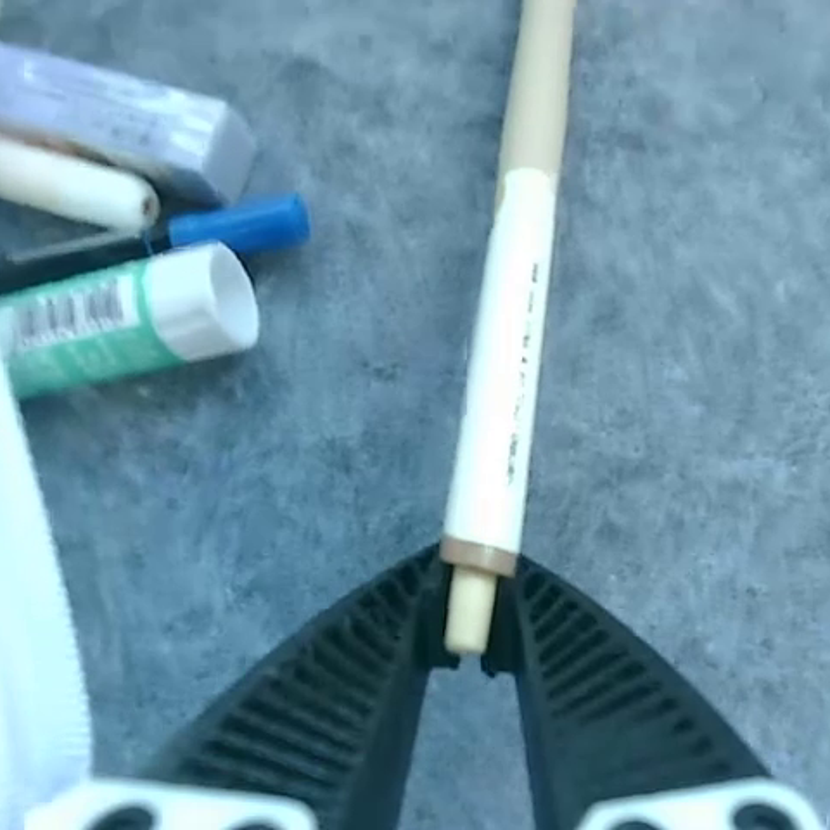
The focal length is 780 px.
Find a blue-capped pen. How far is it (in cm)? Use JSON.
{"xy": [237, 225], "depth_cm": 15.2}
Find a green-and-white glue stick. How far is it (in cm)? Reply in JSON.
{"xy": [125, 320], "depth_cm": 14.3}
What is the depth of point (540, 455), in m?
0.15
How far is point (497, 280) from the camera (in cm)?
12.5
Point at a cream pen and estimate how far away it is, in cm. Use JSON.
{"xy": [54, 184], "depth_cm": 15.4}
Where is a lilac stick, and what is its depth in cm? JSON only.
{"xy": [108, 116], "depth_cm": 15.2}
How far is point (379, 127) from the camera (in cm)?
16.1
